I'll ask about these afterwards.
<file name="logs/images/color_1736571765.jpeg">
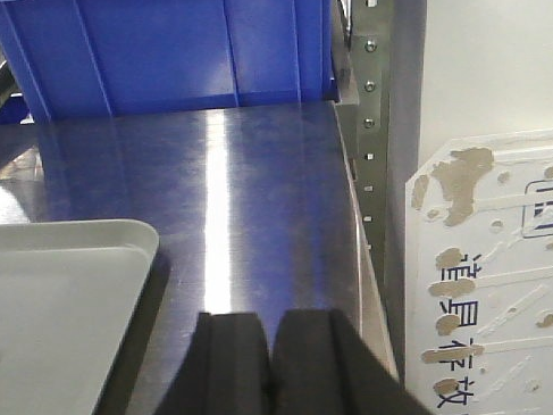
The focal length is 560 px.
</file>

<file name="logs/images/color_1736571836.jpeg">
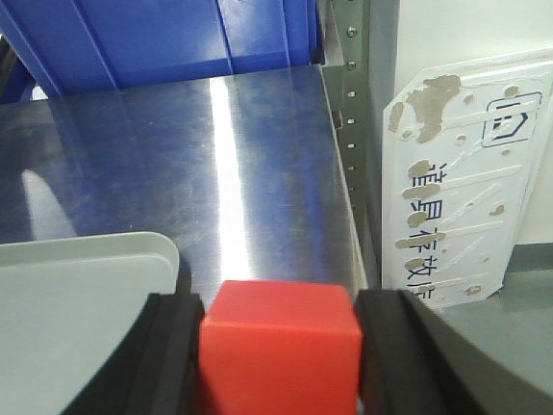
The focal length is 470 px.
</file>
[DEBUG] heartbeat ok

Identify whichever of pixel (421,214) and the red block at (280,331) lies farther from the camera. pixel (421,214)
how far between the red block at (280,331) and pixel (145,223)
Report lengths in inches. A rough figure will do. approx. 12 inches
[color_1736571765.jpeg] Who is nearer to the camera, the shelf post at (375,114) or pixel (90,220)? pixel (90,220)
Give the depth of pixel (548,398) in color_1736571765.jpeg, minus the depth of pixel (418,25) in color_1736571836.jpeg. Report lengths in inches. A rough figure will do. 13 inches
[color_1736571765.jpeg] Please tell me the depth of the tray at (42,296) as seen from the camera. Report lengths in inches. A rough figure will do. approx. 13 inches
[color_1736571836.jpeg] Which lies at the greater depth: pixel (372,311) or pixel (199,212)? pixel (199,212)
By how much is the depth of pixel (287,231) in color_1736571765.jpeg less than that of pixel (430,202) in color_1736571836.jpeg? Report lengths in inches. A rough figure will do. 22 inches
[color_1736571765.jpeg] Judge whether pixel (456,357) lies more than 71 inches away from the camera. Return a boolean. false
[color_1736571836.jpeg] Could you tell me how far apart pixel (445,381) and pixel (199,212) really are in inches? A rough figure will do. approx. 13 inches
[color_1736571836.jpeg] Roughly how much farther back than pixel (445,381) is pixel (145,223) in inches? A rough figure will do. approx. 12 inches
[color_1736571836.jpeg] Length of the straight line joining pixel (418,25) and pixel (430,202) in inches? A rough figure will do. approx. 14 inches
